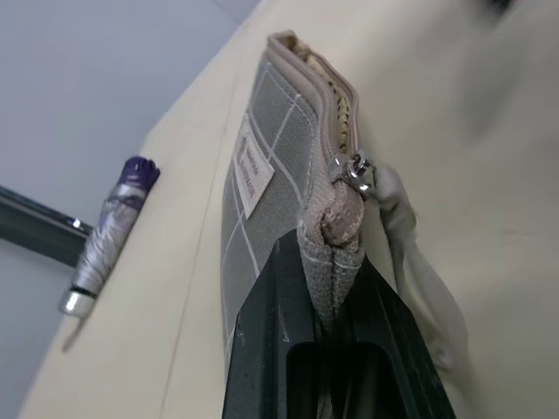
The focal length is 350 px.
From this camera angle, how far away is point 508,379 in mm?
87

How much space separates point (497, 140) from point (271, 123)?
88 millimetres

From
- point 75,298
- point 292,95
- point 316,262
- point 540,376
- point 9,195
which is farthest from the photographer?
point 9,195

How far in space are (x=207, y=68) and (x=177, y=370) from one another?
611mm

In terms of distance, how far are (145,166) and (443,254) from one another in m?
0.452

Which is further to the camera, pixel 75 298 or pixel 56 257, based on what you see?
pixel 56 257

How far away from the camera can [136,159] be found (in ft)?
1.600

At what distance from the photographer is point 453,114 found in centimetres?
14.9

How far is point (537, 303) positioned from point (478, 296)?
0.048 feet

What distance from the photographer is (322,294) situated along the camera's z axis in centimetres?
6.3

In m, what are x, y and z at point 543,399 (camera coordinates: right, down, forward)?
(0.062, 0.045, 0.081)

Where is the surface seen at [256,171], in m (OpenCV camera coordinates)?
(-0.011, -0.018, 0.155)

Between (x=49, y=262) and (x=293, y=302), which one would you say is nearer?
(x=293, y=302)

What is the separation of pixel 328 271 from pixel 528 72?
13.0cm

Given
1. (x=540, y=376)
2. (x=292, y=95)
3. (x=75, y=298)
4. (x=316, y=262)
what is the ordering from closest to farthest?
(x=316, y=262) → (x=540, y=376) → (x=292, y=95) → (x=75, y=298)

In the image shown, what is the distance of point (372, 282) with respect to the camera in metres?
0.068

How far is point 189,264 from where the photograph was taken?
27.0 cm

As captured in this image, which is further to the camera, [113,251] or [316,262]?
[113,251]

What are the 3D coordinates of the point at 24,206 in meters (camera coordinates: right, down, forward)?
(-0.548, -0.012, 0.720)

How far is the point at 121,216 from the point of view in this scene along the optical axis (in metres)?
0.448

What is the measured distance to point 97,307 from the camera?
0.395 metres

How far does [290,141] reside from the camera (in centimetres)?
12.9

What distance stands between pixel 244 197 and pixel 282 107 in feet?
0.153
